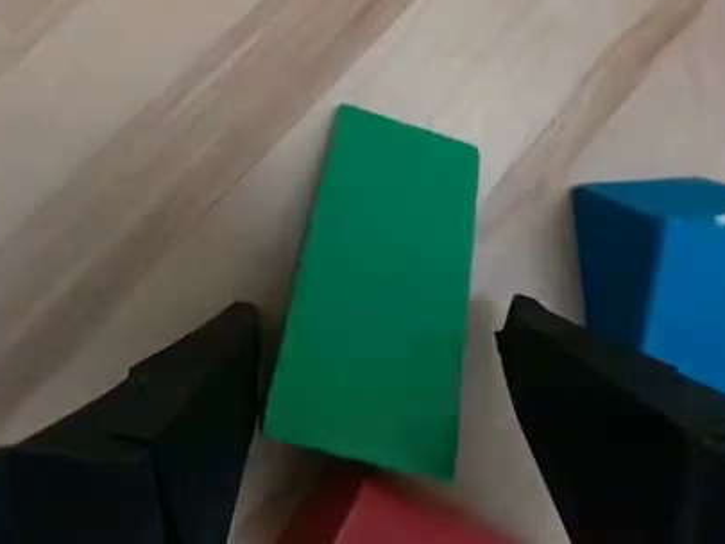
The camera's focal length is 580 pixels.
In a mirrored copy of this image, which would be further right, the blue block @ x=688, y=274 or the red block @ x=367, y=512? -> The red block
If a sideways scanning beam hits the blue block @ x=688, y=274 after the red block @ x=367, y=512, is it travelling toward the right or left? -> Right
